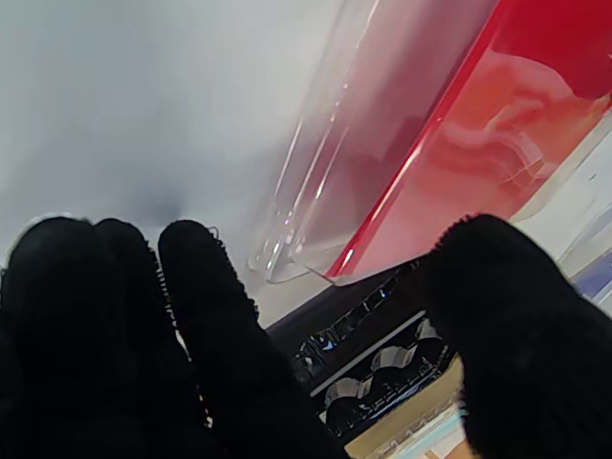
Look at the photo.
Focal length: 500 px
Camera distance of the surface at column 533, row 313?
7.2cm
Work out how far the surface at column 532, row 216 is from the camera's viewpoint.
35.8cm
What's farther from the viewpoint: the surface at column 390, row 404 or the surface at column 435, row 27?
the surface at column 390, row 404
Which of the surface at column 388, row 302 and the surface at column 100, row 446 is at the front, depth-wise?
the surface at column 100, row 446
